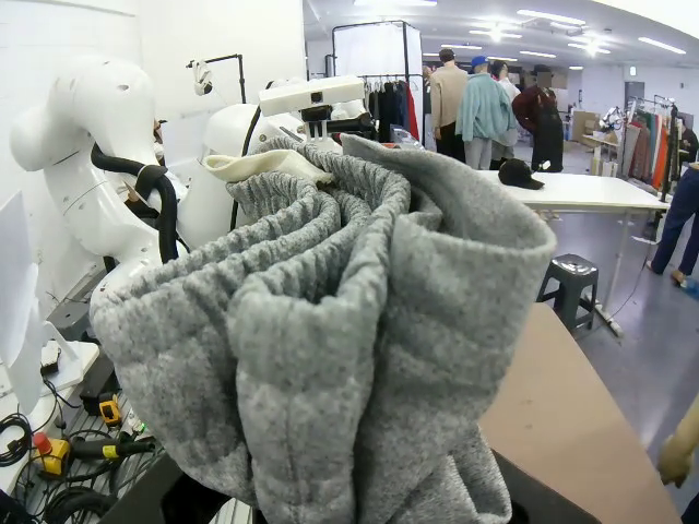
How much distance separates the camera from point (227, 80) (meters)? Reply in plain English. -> From the lens, point (227, 80) is about 2.214 meters away.
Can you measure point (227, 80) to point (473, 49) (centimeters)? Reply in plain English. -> Measured point to point, point (227, 80) and point (473, 49) are 479.6 centimeters apart.
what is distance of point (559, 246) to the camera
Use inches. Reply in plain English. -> Point (559, 246) sits 130.7 inches from the camera.
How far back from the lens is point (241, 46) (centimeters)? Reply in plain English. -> The distance between the lens and point (241, 46) is 336.1 centimeters.
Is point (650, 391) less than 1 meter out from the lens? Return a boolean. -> False
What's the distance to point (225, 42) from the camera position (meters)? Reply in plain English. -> The range from the camera to point (225, 42) is 3.314 meters.
